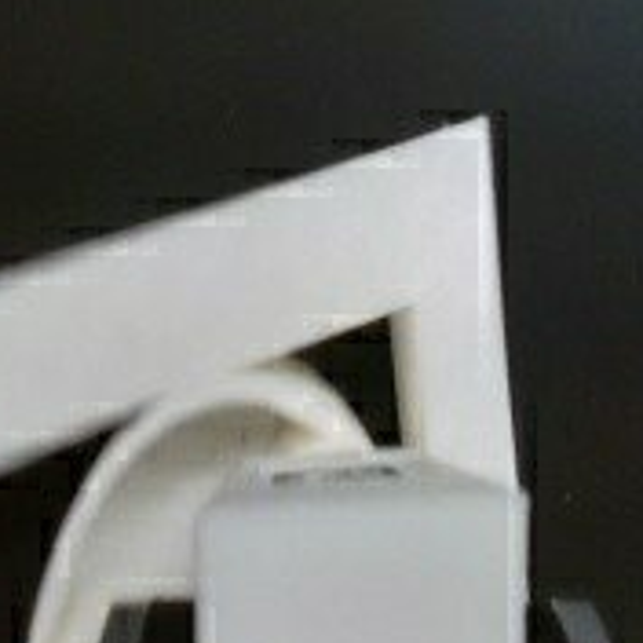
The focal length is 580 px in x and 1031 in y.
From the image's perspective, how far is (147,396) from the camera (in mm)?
129

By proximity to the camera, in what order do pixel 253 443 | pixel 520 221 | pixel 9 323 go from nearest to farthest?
1. pixel 9 323
2. pixel 253 443
3. pixel 520 221

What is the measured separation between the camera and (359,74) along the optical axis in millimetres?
157

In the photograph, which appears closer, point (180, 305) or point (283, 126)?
point (180, 305)

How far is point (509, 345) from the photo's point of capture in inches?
6.60

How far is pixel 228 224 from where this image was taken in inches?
5.01

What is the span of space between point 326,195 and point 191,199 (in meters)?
0.044

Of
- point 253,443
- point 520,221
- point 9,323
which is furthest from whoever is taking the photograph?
point 520,221

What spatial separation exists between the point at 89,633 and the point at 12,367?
4.5cm

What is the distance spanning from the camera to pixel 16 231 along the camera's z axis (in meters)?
0.150

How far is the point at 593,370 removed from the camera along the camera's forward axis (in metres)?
0.171

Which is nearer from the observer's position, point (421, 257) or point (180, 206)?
point (421, 257)

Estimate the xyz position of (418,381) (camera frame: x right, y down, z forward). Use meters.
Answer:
(0.023, 0.008, 0.136)

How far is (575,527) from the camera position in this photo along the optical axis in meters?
0.174

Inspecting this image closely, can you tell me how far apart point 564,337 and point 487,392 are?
0.148 ft

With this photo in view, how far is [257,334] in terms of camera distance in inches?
5.13

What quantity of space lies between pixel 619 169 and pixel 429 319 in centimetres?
7.2

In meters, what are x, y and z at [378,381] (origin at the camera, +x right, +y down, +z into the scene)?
(0.016, 0.010, 0.162)

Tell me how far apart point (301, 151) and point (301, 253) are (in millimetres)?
32

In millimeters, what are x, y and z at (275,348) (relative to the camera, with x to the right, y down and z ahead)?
(-10, 4, 131)

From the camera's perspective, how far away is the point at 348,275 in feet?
0.431

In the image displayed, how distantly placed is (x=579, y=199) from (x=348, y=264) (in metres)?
0.077

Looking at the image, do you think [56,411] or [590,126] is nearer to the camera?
[56,411]
